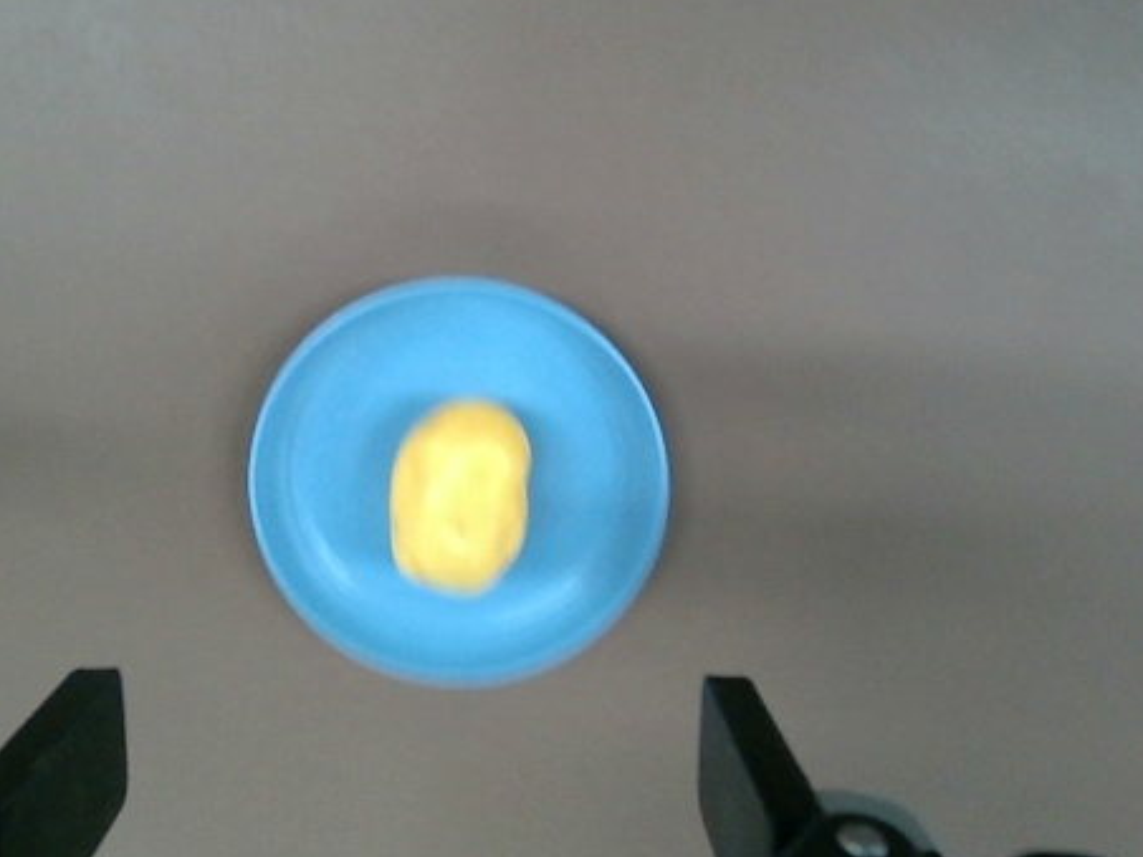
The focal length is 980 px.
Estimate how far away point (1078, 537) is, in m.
0.490
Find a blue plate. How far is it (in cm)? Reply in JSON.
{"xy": [330, 489], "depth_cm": 47.9}
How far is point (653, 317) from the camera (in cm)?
47.6
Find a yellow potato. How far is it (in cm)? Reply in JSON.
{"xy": [461, 494], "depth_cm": 43.2}
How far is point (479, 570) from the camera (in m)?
0.444
